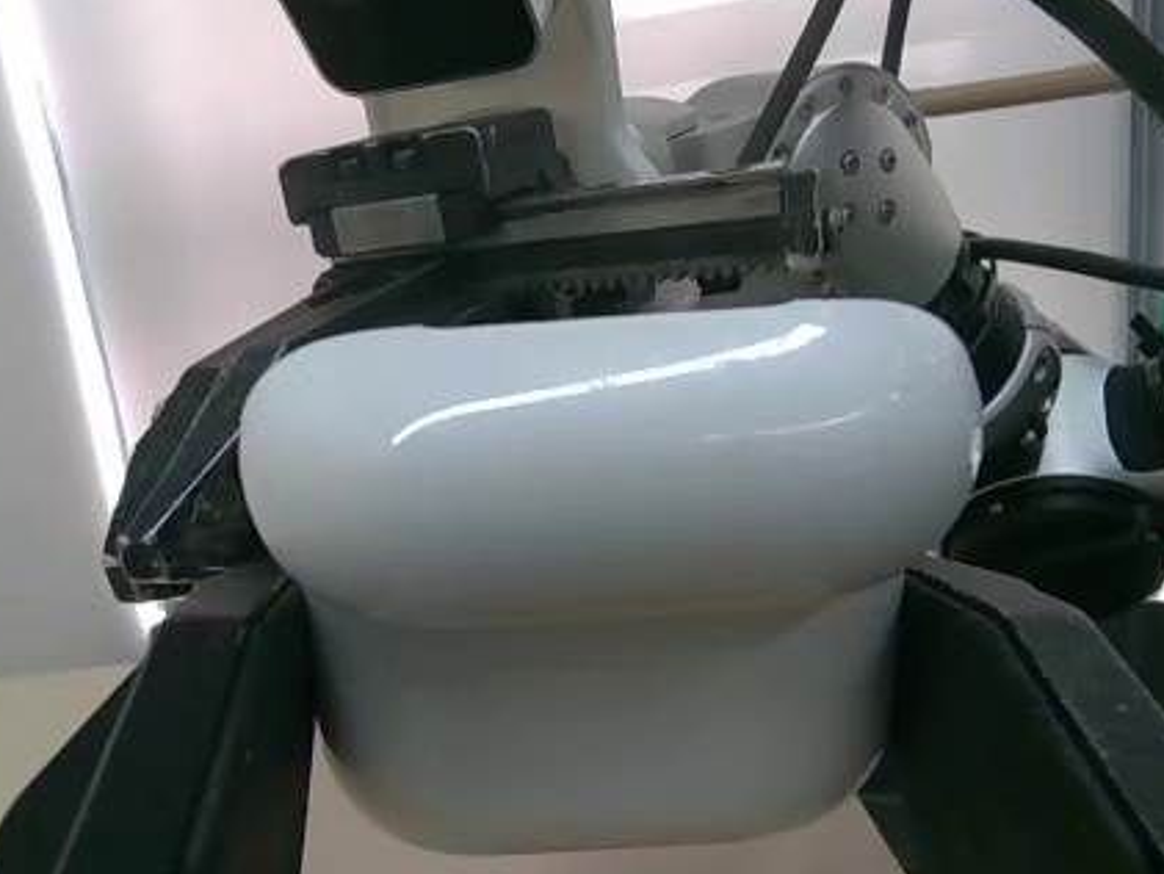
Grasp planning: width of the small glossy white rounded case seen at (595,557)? 4.5 cm
